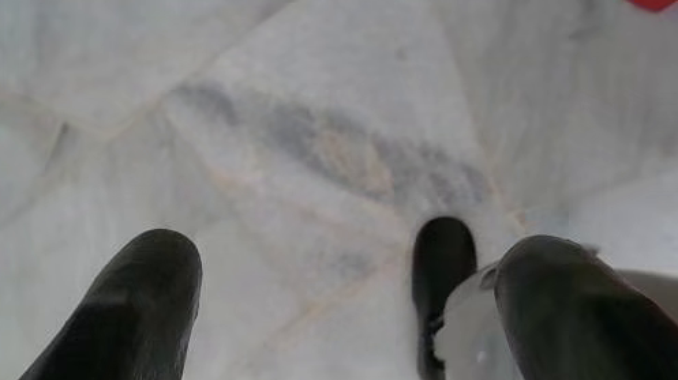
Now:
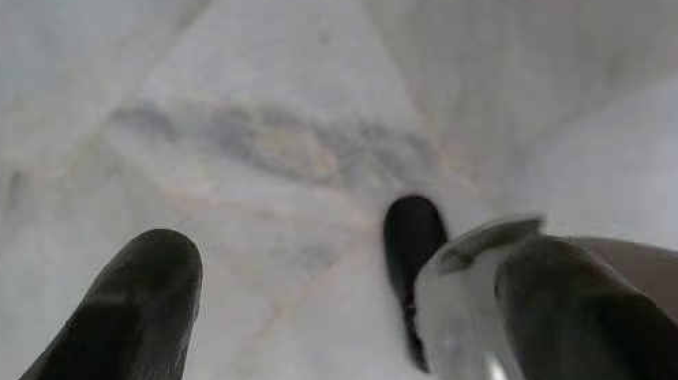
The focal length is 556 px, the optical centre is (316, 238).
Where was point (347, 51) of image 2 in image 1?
[421, 72]
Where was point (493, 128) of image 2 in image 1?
[548, 174]
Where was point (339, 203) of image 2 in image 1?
[385, 218]
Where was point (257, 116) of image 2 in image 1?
[320, 117]
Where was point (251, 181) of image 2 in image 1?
[303, 180]
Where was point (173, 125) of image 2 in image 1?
[235, 111]
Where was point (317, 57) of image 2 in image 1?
[390, 73]
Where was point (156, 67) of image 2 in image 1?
[229, 50]
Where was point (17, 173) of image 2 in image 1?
[67, 127]
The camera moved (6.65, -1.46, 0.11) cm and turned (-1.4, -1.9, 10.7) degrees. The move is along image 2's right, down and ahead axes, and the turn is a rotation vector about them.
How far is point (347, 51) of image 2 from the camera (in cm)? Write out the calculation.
Same point in image 1: (421, 72)
Lens distortion: small
Without the rotation = (421, 72) rotated by (1.4, 1.9, -10.7) degrees = (407, 37)
Shift in x = 407 − 347 = 60 px
Pixels from centre = 407 − 316 = 91 px
Depth = (focal length × move right − pixels from centre × move ahead) / shift = (556 × 6.65 − 91 × 0.11) / 60 = (3697.4 − 10.01) / 60 = 3687.39 / 60 = 61.5 cm
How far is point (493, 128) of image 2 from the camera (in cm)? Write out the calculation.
Same point in image 1: (548, 174)
Lens distortion: small
Without the rotation = (548, 174) rotated by (1.4, 1.9, -10.7) degrees = (553, 115)
Shift in x = 553 − 493 = 60 px
Pixels from centre = 553 − 316 = 237 px
Depth = (focal length × move right − pixels from centre × move ahead) / shift = (556 × 6.65 − 237 × 0.11) / 60 = (3697.4 − 26.07) / 60 = 3671.33 / 60 = 61.2 cm
